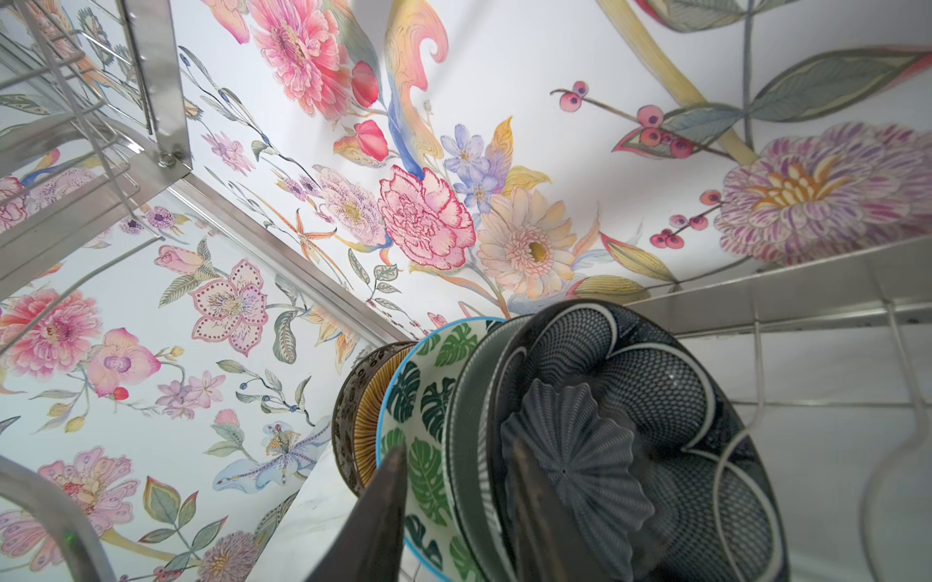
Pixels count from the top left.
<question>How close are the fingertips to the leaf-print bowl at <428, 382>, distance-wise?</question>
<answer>Approximately 8 centimetres</answer>
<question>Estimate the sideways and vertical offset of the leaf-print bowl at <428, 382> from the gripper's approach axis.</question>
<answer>2 centimetres left and 4 centimetres down</answer>
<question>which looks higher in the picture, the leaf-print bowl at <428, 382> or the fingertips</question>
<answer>The leaf-print bowl at <428, 382></answer>
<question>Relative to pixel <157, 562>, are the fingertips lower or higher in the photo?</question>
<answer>Higher</answer>
